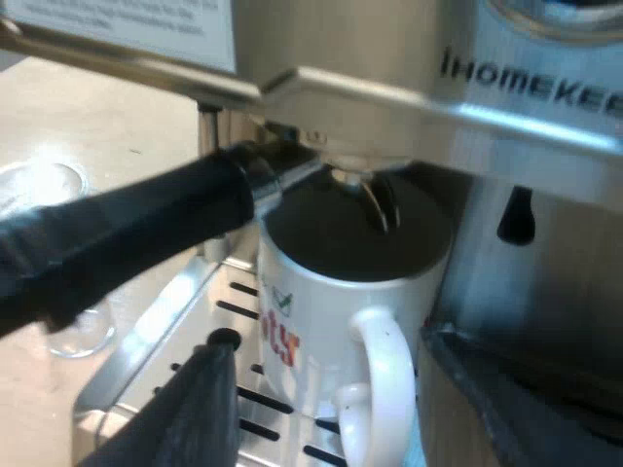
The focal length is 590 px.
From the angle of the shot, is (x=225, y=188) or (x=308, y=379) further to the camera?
(x=308, y=379)

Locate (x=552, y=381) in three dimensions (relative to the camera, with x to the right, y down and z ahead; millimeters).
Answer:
(122, 72, 315)

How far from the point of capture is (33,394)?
35.1 centimetres

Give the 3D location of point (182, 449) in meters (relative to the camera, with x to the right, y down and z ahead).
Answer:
(-0.021, 0.031, 0.090)

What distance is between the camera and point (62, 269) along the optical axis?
15.6 cm

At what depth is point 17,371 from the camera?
0.36 meters

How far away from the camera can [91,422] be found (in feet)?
0.93

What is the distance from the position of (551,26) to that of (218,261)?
10.67 inches

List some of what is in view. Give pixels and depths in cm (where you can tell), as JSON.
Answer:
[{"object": "drip tray", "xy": [195, 311], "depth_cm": 33.2}, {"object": "measuring glass", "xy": [82, 336]}, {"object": "mug", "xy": [311, 311], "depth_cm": 23.8}]

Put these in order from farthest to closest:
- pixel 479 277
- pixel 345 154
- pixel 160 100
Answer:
pixel 160 100, pixel 479 277, pixel 345 154

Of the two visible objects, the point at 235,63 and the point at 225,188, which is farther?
the point at 225,188

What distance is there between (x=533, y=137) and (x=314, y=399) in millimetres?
178

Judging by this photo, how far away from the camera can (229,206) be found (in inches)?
7.31

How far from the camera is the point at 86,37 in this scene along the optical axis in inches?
6.38

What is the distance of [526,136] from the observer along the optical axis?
137mm

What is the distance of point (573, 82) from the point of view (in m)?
0.13

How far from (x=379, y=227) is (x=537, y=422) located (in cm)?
16.1

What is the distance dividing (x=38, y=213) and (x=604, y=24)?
0.14m
